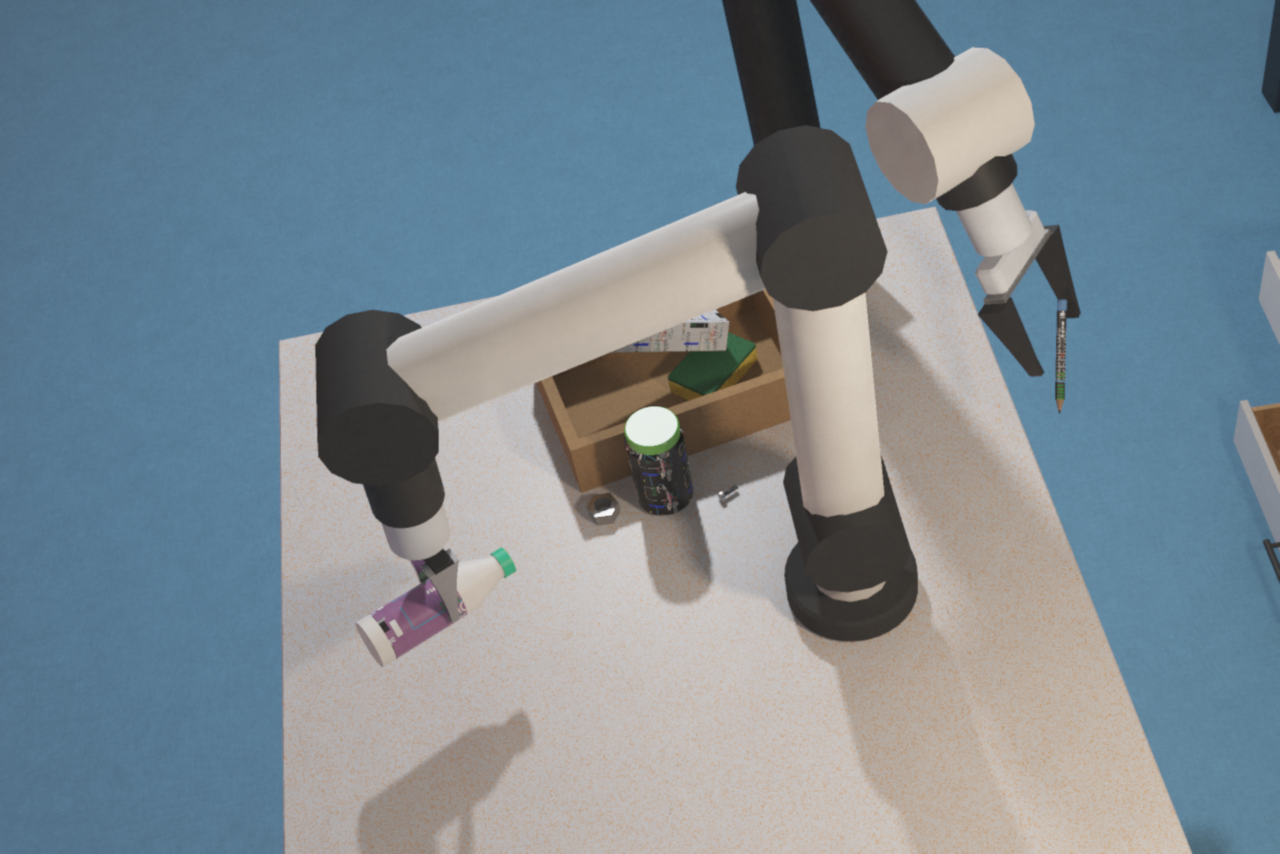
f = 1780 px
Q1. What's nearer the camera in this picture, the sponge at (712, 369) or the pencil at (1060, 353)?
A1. The pencil.

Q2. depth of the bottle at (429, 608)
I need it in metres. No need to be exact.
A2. 1.8 m.

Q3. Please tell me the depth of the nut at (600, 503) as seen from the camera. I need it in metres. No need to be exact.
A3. 2.0 m.

